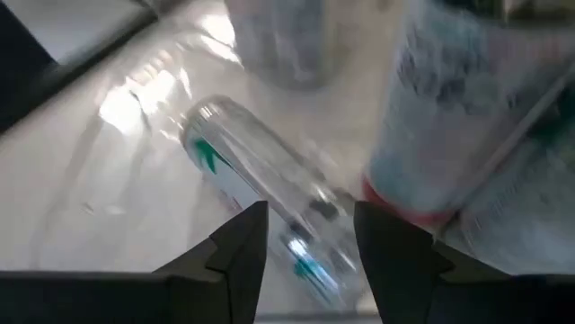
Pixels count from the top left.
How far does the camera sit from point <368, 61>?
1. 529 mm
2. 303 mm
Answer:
2
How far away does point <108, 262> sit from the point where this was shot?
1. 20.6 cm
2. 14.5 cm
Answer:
1
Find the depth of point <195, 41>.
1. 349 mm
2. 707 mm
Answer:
1
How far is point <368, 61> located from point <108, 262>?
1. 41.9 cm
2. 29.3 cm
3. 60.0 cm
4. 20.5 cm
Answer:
2
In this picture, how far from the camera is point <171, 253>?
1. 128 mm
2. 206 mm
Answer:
2
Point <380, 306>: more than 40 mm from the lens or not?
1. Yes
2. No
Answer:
1
